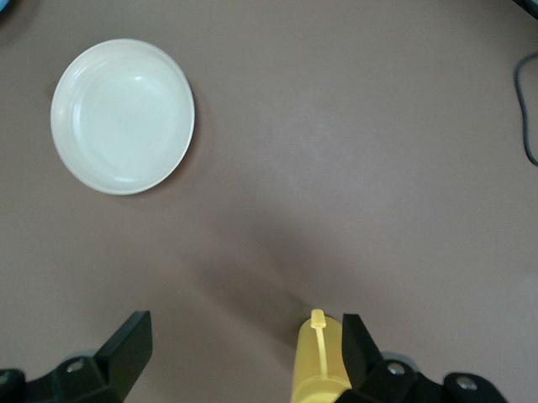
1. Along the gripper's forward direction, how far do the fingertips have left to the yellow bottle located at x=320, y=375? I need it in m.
0.086 metres along the approach axis.
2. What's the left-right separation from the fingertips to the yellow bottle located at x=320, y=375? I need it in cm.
Probably 5.1 centimetres to the right.
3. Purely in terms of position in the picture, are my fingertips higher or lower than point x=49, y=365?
In the picture, the fingertips appear higher than point x=49, y=365.
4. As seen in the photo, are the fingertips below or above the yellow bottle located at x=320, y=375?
The fingertips appear above the yellow bottle located at x=320, y=375 in the photo.
